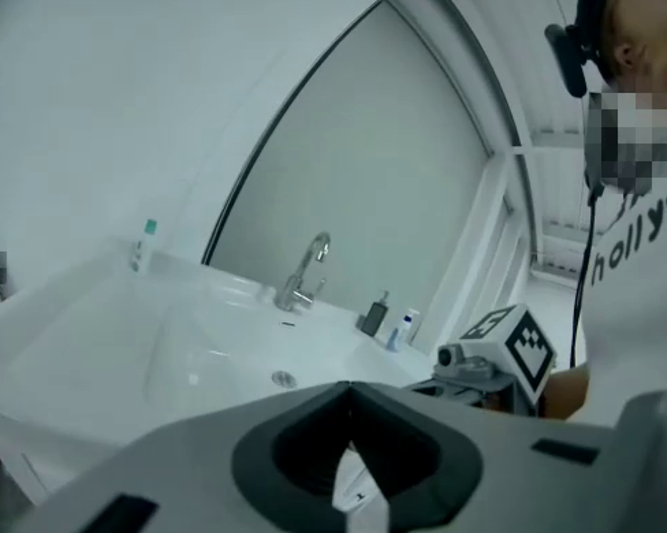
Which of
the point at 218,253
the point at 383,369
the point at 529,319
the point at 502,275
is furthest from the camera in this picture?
the point at 502,275

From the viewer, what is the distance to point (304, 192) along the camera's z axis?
824mm

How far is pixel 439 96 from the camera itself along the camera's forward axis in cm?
110.0

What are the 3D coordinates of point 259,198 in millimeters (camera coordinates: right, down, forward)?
(-276, -251, 736)

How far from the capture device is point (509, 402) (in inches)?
4.14

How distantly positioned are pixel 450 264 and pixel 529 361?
1600 millimetres

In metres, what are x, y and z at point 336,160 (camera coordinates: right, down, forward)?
(0.010, -0.469, 0.863)

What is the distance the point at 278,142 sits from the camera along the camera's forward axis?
2.347 ft

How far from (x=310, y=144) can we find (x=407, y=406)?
0.92 meters

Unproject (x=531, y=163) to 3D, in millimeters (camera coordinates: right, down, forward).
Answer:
(1882, -1053, 1389)

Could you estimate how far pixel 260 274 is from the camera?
2.644ft

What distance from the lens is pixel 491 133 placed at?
1359mm

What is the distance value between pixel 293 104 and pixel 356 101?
327mm

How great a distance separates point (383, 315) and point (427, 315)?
0.94m

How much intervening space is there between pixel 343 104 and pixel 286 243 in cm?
68.3

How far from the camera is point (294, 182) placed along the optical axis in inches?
31.18

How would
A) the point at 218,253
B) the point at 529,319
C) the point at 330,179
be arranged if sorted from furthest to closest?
the point at 330,179 → the point at 218,253 → the point at 529,319

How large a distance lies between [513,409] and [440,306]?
1.52m

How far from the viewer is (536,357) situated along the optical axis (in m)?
0.12

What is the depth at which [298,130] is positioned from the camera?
0.74 metres

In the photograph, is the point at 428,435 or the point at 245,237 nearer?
the point at 428,435

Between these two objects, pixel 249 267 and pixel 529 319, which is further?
pixel 249 267

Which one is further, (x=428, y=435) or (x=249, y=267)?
(x=249, y=267)
